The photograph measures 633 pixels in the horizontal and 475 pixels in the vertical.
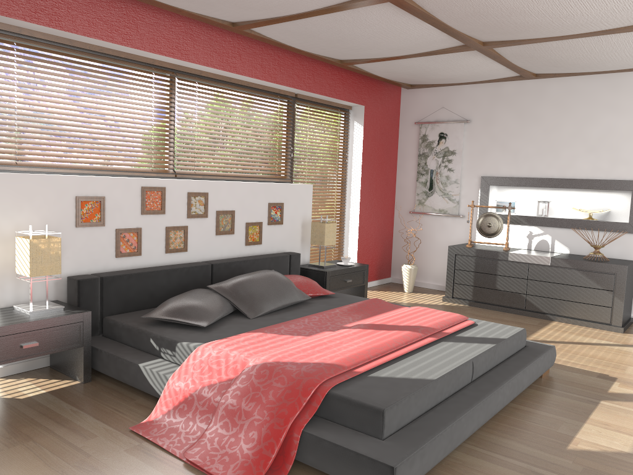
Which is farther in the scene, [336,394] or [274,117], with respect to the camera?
[274,117]

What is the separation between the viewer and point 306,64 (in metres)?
5.31

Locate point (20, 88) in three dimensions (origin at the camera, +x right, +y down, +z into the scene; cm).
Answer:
(-189, -95, 350)

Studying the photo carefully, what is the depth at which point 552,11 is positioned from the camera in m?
3.35

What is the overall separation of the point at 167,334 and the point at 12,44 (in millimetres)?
2029

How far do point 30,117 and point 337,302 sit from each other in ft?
8.16

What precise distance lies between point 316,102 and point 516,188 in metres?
2.46

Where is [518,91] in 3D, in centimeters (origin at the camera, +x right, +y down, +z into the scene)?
(218, -156, 589)

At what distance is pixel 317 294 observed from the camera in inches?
170

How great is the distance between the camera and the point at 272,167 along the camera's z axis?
542 centimetres

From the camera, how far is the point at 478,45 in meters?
4.37

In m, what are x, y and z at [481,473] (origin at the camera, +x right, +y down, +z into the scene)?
(0.71, 1.02, 2.37)

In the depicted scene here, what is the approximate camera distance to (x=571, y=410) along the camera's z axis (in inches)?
122

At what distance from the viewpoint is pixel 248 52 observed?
4.70 metres

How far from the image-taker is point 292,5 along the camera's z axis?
3.53 meters

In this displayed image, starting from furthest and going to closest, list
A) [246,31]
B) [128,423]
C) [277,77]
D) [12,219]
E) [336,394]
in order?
[277,77]
[246,31]
[12,219]
[128,423]
[336,394]

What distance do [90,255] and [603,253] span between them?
4.48m

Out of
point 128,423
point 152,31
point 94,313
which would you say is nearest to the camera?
point 128,423

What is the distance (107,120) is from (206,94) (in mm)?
954

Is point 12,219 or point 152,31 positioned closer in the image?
point 12,219

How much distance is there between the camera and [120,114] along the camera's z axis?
4.02 meters

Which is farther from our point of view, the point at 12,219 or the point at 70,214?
the point at 70,214

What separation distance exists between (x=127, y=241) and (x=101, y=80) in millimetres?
1176
